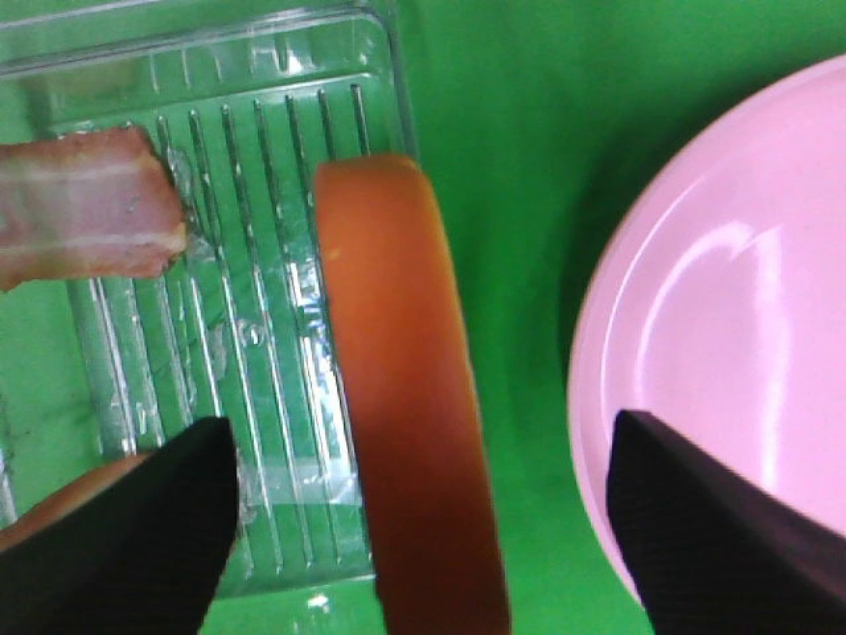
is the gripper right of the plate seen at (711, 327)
no
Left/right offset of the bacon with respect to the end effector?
Close to 4.3 in left.
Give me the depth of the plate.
Its depth is about 8.6 in.
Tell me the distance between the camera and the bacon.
8.6 in or so.
